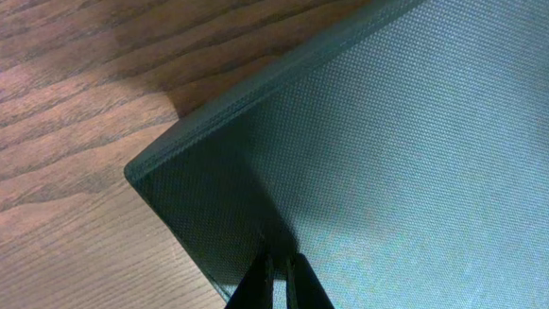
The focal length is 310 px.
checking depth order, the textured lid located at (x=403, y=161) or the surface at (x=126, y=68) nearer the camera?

textured lid located at (x=403, y=161)

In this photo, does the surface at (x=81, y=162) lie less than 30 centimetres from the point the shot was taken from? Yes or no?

yes

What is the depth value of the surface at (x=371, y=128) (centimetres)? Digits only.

8.4

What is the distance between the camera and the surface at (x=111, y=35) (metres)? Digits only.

0.147

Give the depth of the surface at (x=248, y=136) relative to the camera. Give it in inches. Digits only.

3.2

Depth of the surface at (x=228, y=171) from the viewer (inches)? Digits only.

3.3

